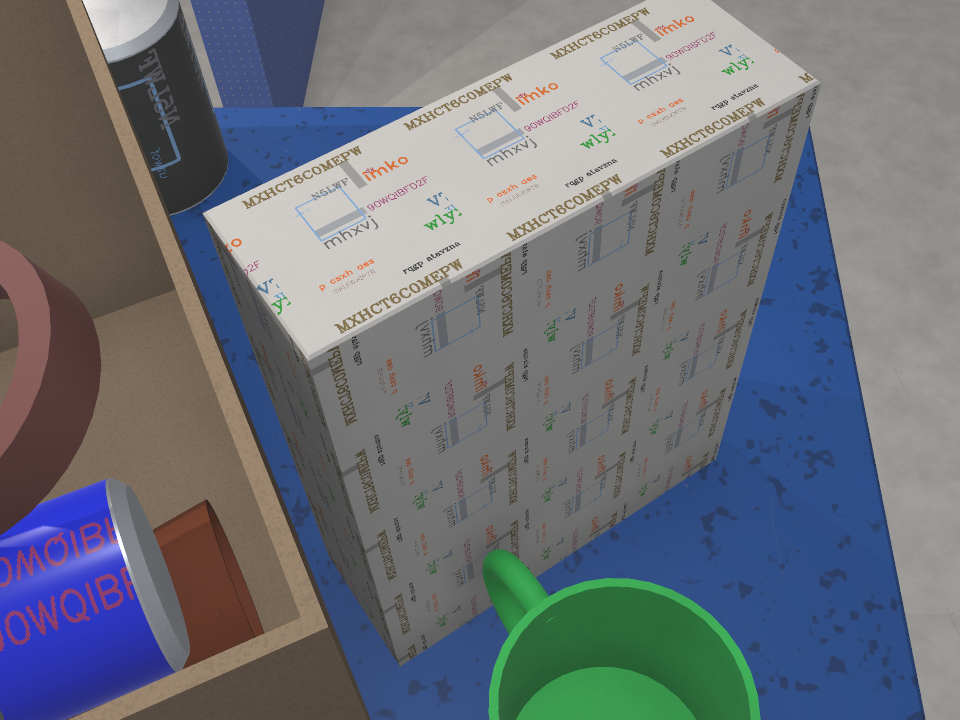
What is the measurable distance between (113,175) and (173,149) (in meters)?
0.072

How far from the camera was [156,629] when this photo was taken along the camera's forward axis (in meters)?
0.315

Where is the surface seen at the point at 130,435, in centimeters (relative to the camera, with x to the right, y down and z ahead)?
(-16.1, 3.5, 49.0)

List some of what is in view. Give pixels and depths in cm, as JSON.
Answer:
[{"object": "box", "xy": [519, 301], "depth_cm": 28.8}]

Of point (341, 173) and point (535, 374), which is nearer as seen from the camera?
point (341, 173)

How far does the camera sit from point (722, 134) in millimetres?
289

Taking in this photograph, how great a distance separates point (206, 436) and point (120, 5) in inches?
8.18

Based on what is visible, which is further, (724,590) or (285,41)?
(285,41)

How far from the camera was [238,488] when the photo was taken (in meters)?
0.472

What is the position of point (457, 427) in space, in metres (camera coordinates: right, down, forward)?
(-0.007, 0.020, 0.316)

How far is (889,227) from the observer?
5.515ft

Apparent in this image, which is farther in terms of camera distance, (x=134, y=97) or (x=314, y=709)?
(x=134, y=97)

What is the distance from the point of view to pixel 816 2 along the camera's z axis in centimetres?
201.1

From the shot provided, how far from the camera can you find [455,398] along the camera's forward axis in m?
0.304

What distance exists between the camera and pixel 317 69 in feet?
6.422

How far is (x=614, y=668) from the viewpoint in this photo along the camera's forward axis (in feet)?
1.370

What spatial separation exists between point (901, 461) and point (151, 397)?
1.192 m

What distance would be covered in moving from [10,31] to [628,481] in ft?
0.968
